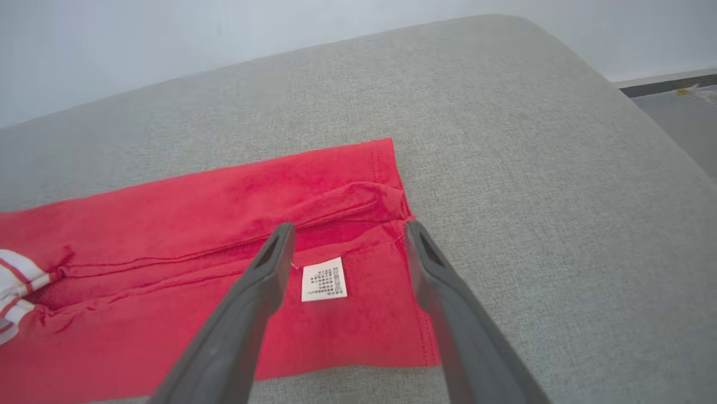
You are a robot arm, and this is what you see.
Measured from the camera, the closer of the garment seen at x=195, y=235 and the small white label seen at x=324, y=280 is the small white label.
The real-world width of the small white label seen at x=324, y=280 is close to 2.7 cm.
